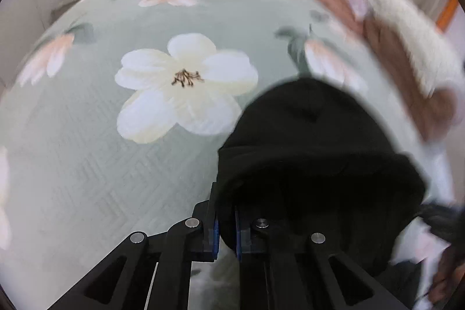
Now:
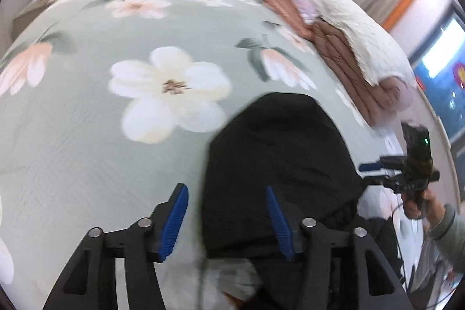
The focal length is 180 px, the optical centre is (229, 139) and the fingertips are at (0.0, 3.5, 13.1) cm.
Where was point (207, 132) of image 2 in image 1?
[211, 134]
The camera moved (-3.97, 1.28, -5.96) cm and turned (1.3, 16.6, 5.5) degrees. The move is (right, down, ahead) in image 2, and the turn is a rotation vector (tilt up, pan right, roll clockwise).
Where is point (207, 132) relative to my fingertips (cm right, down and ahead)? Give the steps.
Same point in image 1: (211, 134)
Lens distortion: small
Corrected for the turn = (211, 134) rotated by (-1.3, -16.6, -5.5) degrees = (155, 142)
Disparity in x = 155 - 207 = -52 px
Pixels from centre = 155 - 229 = -74 px
Depth = (focal length × move right - pixels from centre × move ahead) / disparity = (180 × (-3.97) - (-74) × (-5.96)) / (-52) = (-714.6 - 441.04) / (-52) = -1155.64 / (-52) = 22.2 cm
Right of the camera = (x - centre x) × depth / focal length = (207 - 229) × 22.2 / 180 = -2.7 cm
Down from the camera = (y - centre y) × depth / focal length = (132 - 139) × 22.2 / 180 = -0.9 cm
Offset = (right, down, depth) - fingertips = (-2.7, -0.9, 22.2) - (0.0, 3.5, 13.1) = (-2.7, -4.4, 9.1) cm
Is that point where the fingertips would close? no
